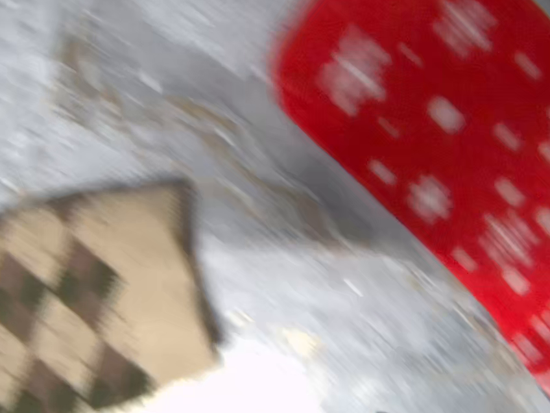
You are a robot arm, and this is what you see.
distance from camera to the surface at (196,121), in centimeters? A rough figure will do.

About 16 cm.

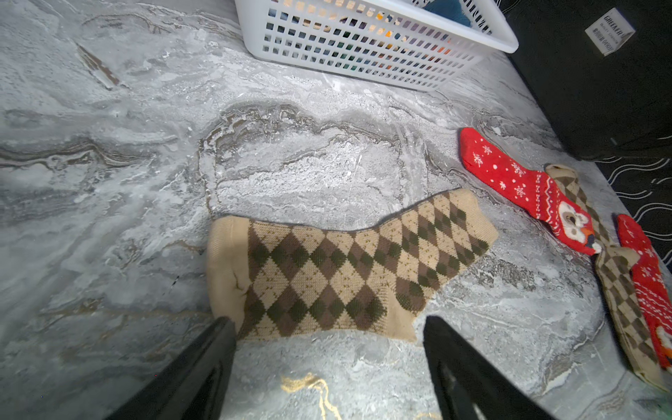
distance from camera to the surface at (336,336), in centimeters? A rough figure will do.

About 18 cm.

